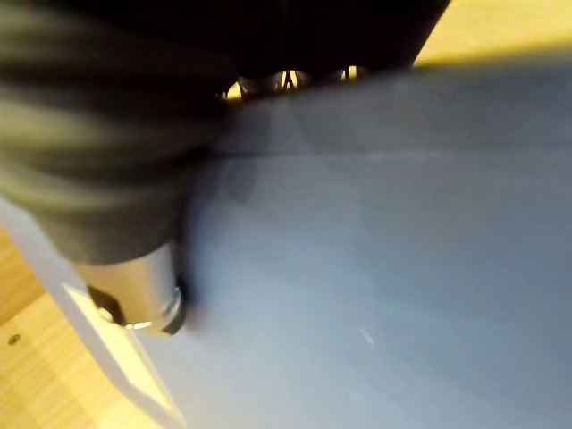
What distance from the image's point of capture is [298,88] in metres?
0.081

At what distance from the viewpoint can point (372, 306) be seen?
0.102 metres

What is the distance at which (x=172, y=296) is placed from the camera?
110 mm

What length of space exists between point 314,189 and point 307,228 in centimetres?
1.8

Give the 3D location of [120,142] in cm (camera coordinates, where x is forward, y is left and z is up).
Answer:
(6.2, 3.5, 1.9)

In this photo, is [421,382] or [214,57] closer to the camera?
[214,57]

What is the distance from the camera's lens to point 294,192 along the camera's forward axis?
0.077 meters

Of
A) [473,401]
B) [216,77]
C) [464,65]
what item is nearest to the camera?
[464,65]

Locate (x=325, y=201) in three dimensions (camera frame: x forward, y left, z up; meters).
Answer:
(0.077, -0.014, 0.007)

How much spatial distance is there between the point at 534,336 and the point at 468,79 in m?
0.075

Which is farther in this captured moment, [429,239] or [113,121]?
[429,239]

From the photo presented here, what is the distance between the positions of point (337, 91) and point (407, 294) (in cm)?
6.9

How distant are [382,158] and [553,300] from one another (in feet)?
0.178

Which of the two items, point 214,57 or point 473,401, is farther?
point 473,401

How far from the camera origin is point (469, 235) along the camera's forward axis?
7.3 cm

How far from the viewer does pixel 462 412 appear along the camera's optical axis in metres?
0.105

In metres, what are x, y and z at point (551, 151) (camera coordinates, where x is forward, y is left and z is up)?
(0.044, -0.046, 0.012)

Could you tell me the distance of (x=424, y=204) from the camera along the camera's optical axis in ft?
0.225

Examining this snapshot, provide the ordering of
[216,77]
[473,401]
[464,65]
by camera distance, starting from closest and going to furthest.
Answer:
[464,65] → [216,77] → [473,401]

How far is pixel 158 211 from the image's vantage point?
8.3 cm

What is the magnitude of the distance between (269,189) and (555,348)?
0.277ft

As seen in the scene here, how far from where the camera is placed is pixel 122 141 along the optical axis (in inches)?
2.44

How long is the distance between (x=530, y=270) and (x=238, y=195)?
81 millimetres
